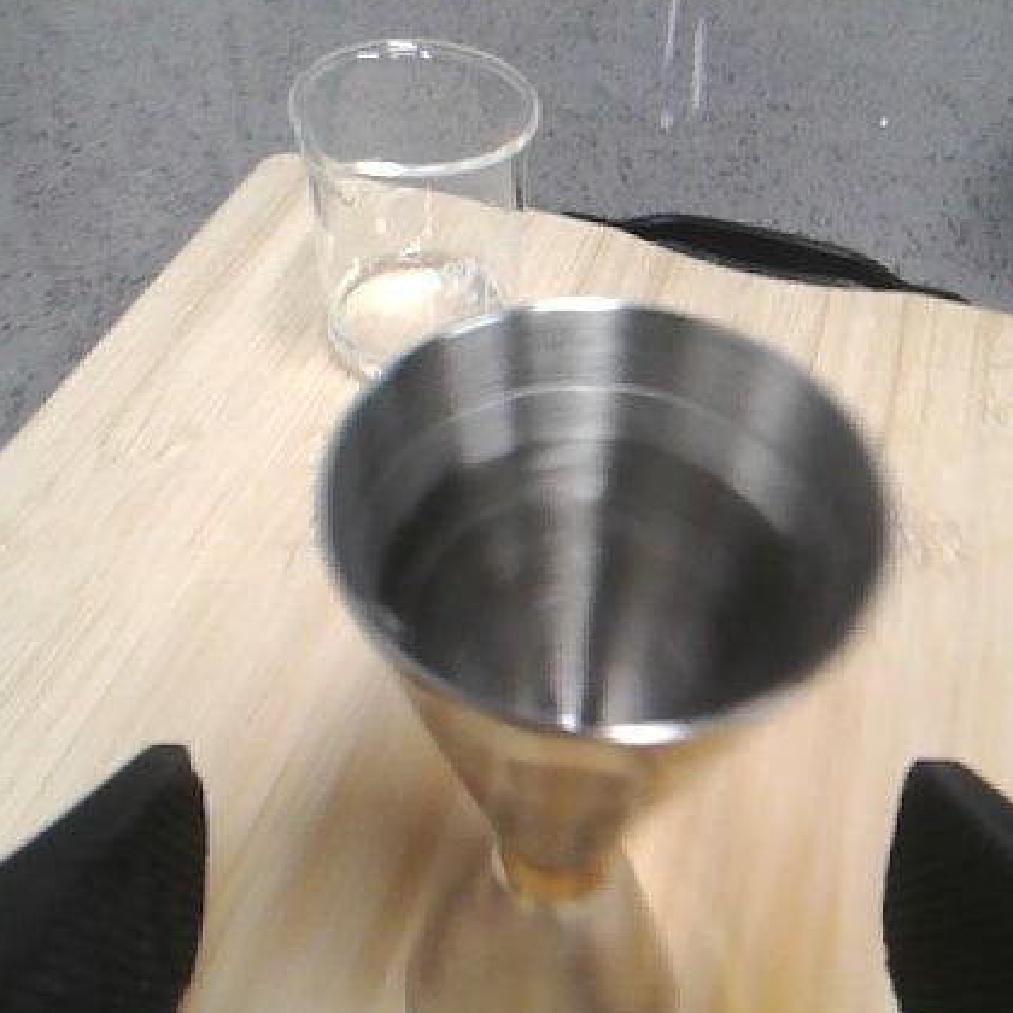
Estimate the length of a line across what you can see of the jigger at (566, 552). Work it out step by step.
Physical span ≈ 5.0 cm
Endpoints: (416, 703), (769, 350)
Span in pixels = √((769 − 416)² + (703 − 350)²) = 499 px
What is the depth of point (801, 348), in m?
0.293
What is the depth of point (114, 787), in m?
0.101
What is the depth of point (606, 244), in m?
0.315
